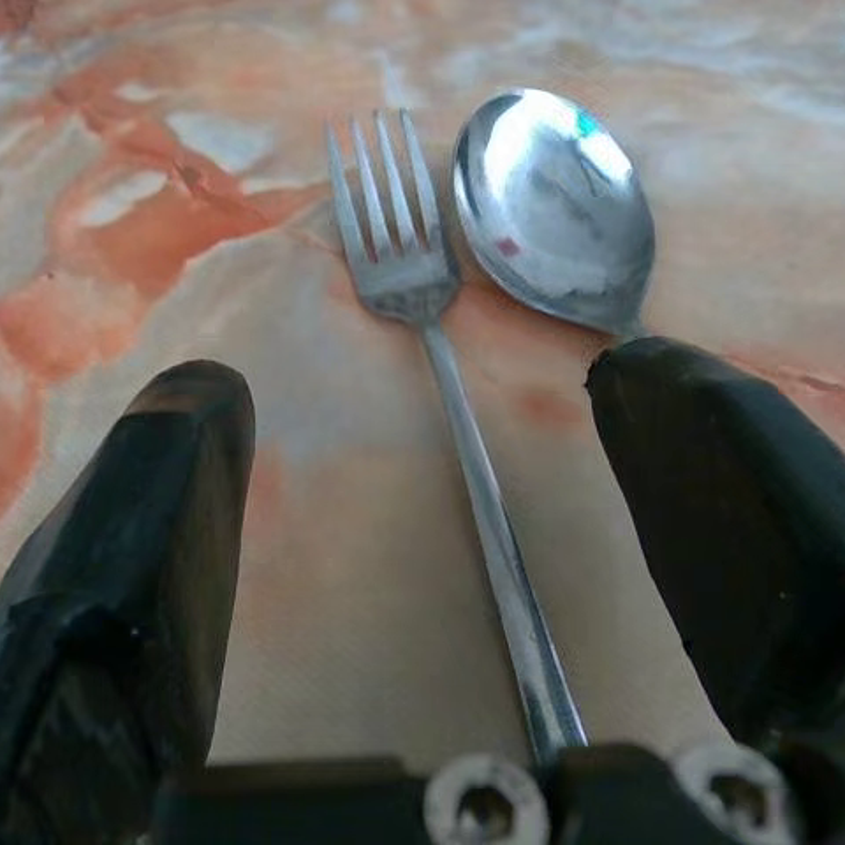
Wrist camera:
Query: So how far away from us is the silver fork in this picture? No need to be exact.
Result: Approximately 6 inches
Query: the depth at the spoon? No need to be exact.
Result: Approximately 5 inches
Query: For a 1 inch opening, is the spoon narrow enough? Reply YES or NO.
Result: NO
